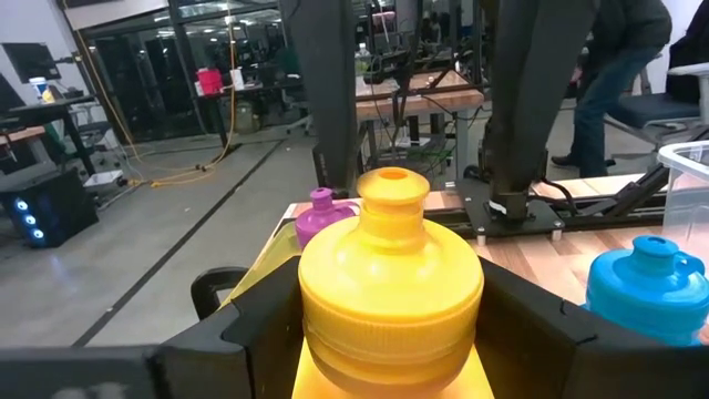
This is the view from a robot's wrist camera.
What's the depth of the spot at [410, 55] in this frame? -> 1.72 meters.
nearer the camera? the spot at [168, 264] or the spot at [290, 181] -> The spot at [168, 264].
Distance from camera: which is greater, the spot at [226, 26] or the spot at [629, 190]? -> The spot at [226, 26].
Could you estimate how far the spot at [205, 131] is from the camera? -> 4.96 meters.
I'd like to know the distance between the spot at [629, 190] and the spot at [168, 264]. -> 2.49 meters.
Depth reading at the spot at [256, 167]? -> 3.90 meters.
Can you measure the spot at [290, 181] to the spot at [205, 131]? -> 2.32 meters.
